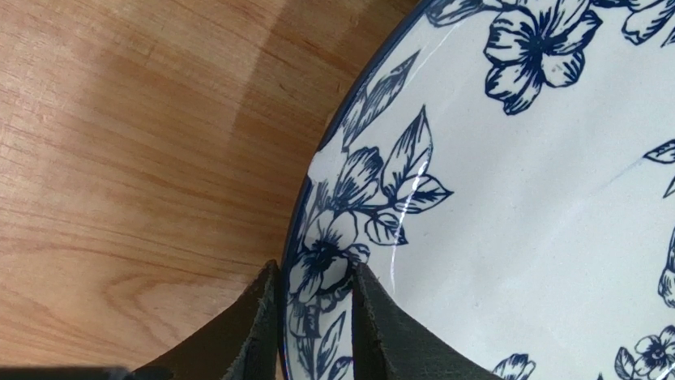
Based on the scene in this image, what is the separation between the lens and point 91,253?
0.136m

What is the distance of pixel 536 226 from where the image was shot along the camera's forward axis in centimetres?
17.2

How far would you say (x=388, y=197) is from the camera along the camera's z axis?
0.145m

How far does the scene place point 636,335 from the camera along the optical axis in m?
0.201

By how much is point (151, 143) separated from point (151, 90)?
0.044ft

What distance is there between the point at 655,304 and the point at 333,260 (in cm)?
13.5

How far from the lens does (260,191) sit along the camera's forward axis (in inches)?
5.85

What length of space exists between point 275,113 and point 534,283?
10.5 centimetres

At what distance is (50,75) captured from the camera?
12.1 centimetres

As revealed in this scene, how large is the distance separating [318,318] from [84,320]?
0.065 meters

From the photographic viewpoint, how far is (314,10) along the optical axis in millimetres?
139

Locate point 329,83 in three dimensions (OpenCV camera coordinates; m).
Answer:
(-0.002, -0.029, 0.146)

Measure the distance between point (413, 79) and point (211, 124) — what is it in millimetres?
53

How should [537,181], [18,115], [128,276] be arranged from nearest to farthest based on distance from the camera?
[18,115], [128,276], [537,181]

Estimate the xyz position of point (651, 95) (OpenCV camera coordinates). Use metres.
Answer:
(0.097, -0.029, 0.166)

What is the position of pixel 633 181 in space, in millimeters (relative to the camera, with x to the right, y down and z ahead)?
(98, -3, 177)

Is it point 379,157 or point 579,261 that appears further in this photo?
point 579,261

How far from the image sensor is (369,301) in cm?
11.2

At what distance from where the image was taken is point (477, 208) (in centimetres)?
16.0

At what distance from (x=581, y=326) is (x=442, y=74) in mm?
115

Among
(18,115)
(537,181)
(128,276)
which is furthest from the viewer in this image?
(537,181)

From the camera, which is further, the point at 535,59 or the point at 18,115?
the point at 535,59
